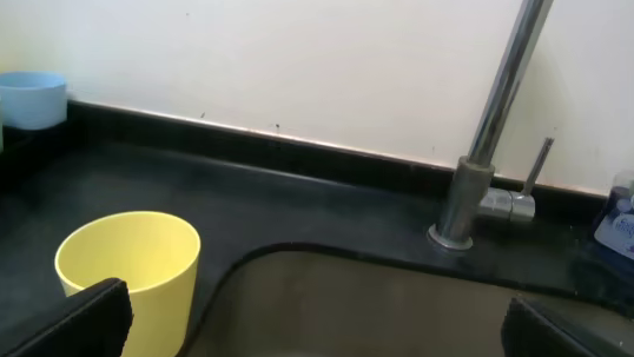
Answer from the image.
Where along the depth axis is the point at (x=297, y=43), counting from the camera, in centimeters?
I'd estimate 44.2 cm.

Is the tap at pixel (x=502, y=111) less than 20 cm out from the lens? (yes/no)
No

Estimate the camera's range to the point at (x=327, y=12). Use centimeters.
The depth is 42.5 cm.

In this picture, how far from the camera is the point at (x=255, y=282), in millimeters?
347 mm or so.

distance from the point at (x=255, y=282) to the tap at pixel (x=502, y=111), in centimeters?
That's roughly 27.6 cm.

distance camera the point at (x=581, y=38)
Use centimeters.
Its depth is about 41.4 cm.

